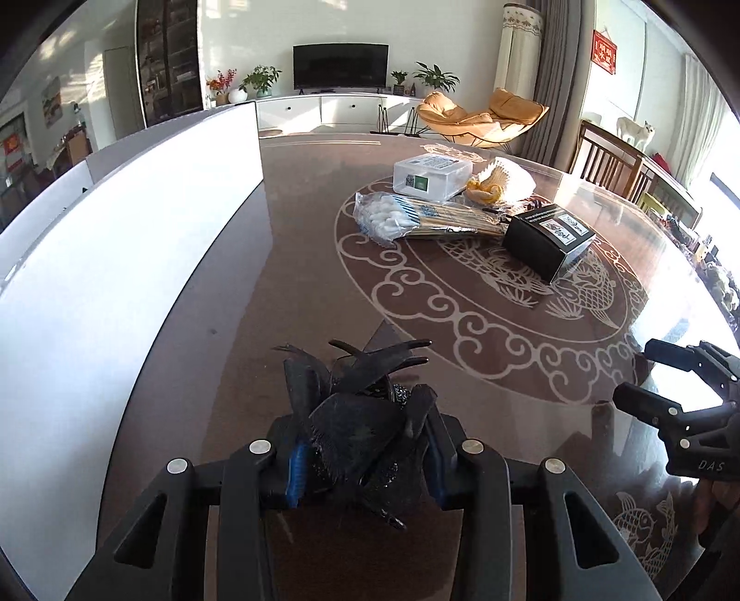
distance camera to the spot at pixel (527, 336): 6 inches
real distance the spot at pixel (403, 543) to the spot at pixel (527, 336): 6 inches
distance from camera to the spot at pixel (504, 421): 5 inches
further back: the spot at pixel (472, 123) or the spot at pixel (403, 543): The spot at pixel (472, 123)
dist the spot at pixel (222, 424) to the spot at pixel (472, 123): 71 inches
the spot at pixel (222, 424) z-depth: 5 inches
